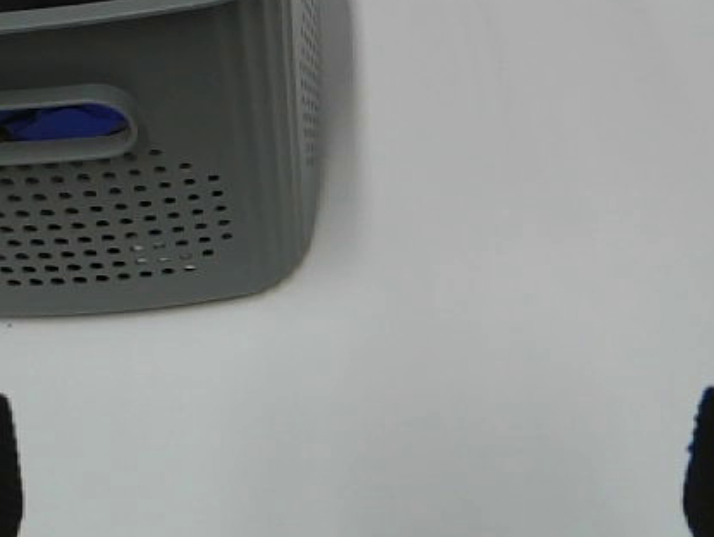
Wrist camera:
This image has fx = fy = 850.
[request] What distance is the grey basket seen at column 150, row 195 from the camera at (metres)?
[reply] About 0.360 metres from the camera.
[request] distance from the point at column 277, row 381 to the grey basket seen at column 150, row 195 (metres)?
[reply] approx 0.112 metres
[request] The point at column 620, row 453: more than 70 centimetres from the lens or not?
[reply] No.
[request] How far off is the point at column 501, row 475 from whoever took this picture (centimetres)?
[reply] The point at column 501, row 475 sits about 38.2 centimetres away.
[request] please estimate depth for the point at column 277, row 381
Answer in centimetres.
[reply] 41.3 centimetres from the camera.
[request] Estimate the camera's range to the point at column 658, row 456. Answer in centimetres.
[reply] I'd estimate 38.6 centimetres.
